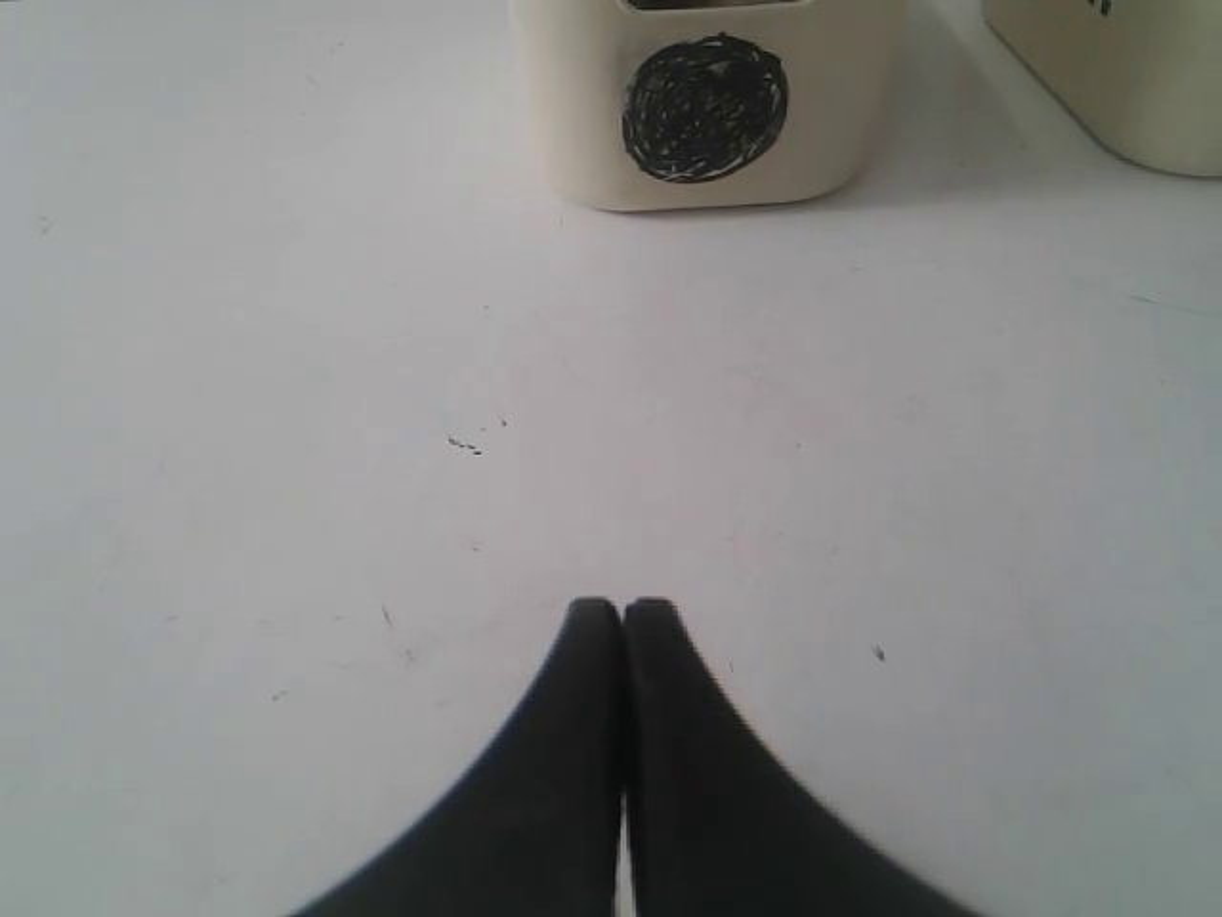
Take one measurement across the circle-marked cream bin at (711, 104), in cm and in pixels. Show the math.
Actual size: about 14.8 cm
Edges: (533, 105), (879, 105)
Size in the image = 879 - 533 = 346 px
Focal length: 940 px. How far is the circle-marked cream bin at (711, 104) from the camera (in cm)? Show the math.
Distance = focal length * actual size / size in the image = 940 * 14.8 / 346 = 40.2 cm
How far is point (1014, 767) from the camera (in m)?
0.233
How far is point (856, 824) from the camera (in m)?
0.224
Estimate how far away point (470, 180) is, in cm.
45.8
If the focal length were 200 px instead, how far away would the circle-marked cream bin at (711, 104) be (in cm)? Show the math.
Distance = focal length * actual size / size in the image = 200 * 14.8 / 346 = 8.6 cm
